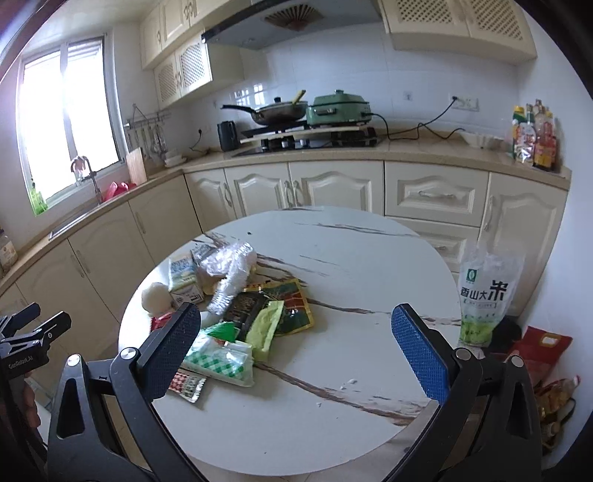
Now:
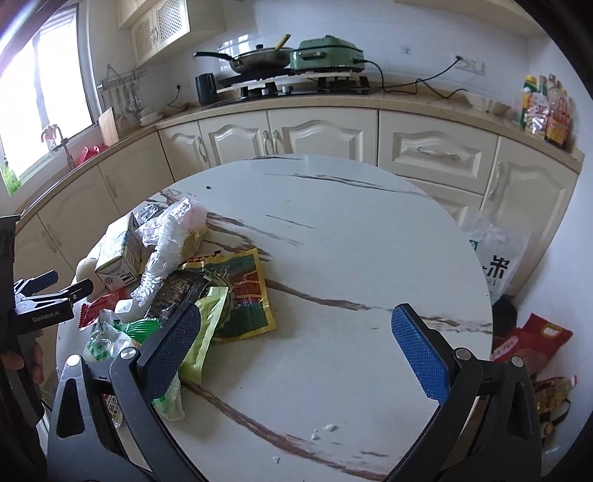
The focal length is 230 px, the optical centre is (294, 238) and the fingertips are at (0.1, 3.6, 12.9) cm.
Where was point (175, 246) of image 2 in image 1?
[244, 274]
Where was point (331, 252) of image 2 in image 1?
[349, 280]
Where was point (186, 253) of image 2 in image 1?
[244, 281]
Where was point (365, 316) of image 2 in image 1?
[371, 317]
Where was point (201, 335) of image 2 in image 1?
[267, 330]
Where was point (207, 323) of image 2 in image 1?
[270, 322]
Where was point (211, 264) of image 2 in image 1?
[265, 288]
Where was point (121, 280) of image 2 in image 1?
[190, 300]
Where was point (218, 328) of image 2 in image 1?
[277, 327]
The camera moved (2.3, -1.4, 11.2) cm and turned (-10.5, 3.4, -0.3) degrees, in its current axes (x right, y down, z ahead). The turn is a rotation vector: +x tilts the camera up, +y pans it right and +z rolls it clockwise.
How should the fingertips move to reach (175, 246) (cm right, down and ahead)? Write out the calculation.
Same point in image 1: (244, 274)
Lens distortion: too large to triangulate
Depth by eye ≈ 19.3 cm
Right of the camera ≈ -11.0 cm
Down from the camera ≈ 0.7 cm
Offset = (right, down, depth) - fingertips = (-11.0, 0.7, 19.3) - (0.1, 3.6, 12.9) = (-11.1, -2.9, 6.4) cm
Between the fingers? no
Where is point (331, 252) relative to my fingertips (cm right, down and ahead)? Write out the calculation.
Same point in image 1: (349, 280)
Lens distortion: too large to triangulate
Depth by eye ≈ 23.3 cm
Right of the camera ≈ 3.9 cm
Down from the camera ≈ 1.4 cm
Offset = (right, down, depth) - fingertips = (3.9, 1.4, 23.3) - (0.1, 3.6, 12.9) = (3.8, -2.2, 10.4) cm
Between the fingers? no
